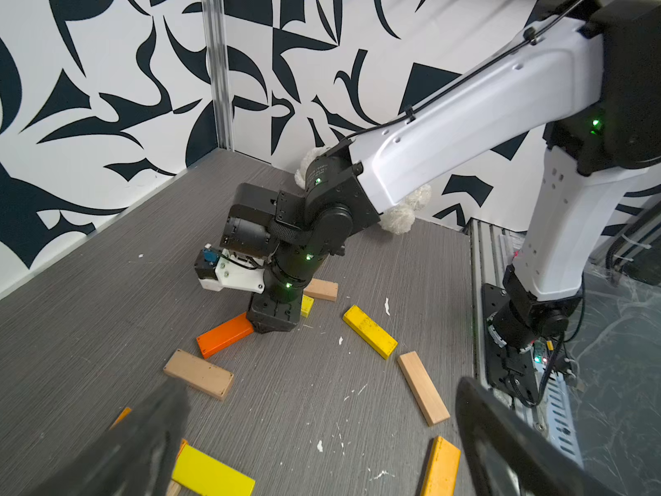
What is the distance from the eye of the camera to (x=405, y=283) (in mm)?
560

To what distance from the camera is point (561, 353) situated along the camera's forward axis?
0.508m

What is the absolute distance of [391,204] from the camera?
0.254m

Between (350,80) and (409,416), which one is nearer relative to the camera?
(409,416)

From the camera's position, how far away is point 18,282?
438 mm

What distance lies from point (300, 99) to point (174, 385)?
741 mm

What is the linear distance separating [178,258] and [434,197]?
24.77 inches

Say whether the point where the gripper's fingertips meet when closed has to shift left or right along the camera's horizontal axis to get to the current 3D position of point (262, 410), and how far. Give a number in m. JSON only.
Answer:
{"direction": "left", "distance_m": 0.085}

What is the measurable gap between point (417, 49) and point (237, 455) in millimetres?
719

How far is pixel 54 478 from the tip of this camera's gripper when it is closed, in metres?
0.066

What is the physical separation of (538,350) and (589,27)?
483 millimetres

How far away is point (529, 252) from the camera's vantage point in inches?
15.08

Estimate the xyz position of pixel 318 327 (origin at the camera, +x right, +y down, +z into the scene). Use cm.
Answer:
(-2.1, 12.2, 46.2)

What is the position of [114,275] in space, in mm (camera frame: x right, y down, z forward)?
(-374, 44, 458)

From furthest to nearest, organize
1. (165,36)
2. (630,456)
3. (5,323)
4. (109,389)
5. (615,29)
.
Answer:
(165,36) → (630,456) → (5,323) → (109,389) → (615,29)

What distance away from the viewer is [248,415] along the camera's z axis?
359 millimetres

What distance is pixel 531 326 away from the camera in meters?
0.435

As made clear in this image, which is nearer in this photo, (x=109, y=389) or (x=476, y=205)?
(x=109, y=389)

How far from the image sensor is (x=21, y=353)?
1.165 ft

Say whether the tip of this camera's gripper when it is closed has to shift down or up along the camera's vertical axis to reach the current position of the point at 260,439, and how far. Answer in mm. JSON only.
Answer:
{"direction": "down", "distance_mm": 174}

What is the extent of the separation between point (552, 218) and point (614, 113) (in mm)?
134

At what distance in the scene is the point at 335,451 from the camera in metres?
0.353

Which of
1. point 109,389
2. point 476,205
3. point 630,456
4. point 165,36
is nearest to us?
point 109,389

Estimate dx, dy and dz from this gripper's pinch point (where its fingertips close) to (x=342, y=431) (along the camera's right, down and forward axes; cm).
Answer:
(2.1, 17.5, 27.2)

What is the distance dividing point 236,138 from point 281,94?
0.216 metres

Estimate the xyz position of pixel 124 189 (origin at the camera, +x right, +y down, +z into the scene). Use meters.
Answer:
(-0.455, -0.123, 0.581)

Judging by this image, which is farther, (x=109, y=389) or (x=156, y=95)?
(x=156, y=95)
